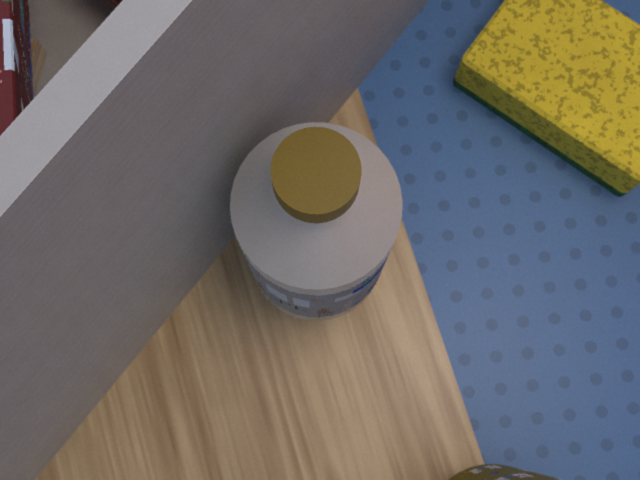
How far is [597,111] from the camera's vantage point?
40.3 centimetres

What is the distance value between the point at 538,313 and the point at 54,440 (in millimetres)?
237

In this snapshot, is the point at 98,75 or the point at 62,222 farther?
the point at 62,222

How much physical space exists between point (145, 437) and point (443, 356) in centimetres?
14.9

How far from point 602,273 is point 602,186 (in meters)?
0.045

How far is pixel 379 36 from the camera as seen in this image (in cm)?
40.7

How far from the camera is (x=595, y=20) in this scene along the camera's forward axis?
1.354 feet

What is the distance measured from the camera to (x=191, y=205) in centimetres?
32.4

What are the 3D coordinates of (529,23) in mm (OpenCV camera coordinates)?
(103, -106, 412)

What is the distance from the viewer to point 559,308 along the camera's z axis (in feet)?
1.364

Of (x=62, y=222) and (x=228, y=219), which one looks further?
(x=228, y=219)

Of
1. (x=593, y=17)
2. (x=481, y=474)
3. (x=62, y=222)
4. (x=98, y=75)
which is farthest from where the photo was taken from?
(x=593, y=17)

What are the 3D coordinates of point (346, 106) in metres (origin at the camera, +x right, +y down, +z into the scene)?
(0.014, -0.069, 0.437)

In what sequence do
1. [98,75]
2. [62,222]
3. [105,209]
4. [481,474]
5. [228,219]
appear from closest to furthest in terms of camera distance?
[98,75]
[62,222]
[105,209]
[481,474]
[228,219]

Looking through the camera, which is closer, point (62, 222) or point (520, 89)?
point (62, 222)

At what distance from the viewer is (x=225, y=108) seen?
0.933 ft

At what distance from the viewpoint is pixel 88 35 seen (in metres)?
0.442

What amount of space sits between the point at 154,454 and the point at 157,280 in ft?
0.323

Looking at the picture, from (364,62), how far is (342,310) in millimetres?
123

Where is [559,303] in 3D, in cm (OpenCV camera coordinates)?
(11.9, 3.1, 41.6)

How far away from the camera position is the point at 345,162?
0.908 ft

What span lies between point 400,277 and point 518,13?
0.142 meters

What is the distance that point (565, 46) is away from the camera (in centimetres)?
41.0
